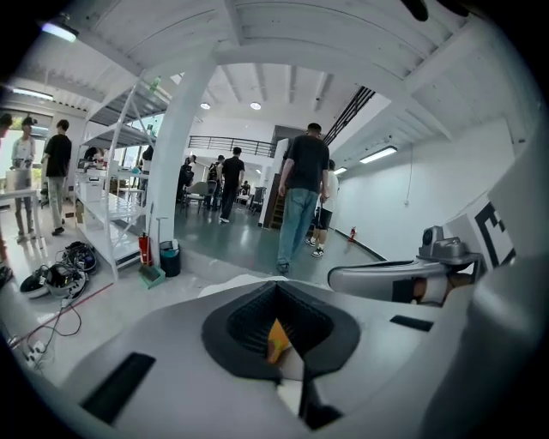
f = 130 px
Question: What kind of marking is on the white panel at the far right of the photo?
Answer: It has a bold black blocky marking, like part of a square printed code.

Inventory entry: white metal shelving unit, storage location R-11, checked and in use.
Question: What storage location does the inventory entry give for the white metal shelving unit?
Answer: The entry gives its storage location as R-11.

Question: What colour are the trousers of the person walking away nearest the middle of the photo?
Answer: They are blue.

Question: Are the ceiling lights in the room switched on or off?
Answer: The ceiling lights are switched on.

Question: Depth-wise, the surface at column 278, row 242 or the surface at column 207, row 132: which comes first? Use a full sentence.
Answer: Depth-wise, of the surface at column 278, row 242 and the surface at column 207, row 132, the nearer is the surface at column 278, row 242.

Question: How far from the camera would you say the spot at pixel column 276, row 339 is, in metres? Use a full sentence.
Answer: From where the picture was taken, the spot at pixel column 276, row 339 is about 0.46 metres away.

